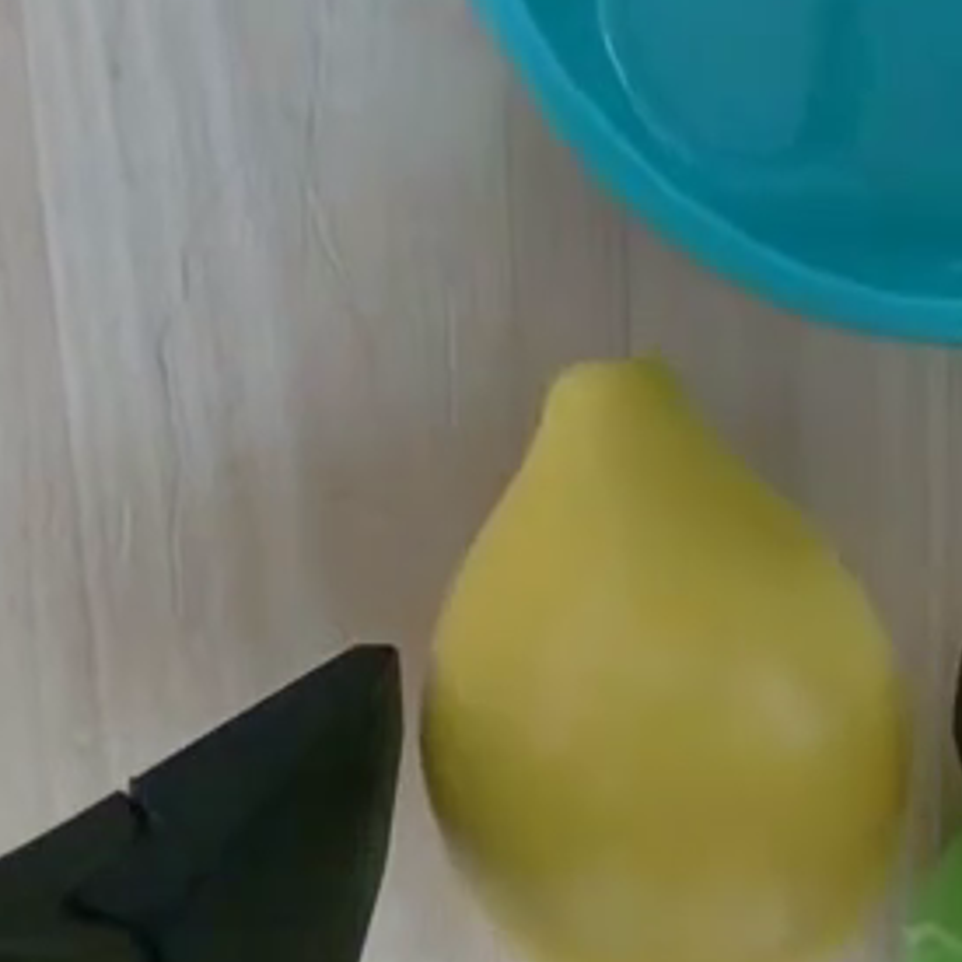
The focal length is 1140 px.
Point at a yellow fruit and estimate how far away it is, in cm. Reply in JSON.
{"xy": [662, 725], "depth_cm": 9.8}
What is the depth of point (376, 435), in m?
0.118
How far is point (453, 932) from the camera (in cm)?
12.8
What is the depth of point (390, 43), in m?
0.111
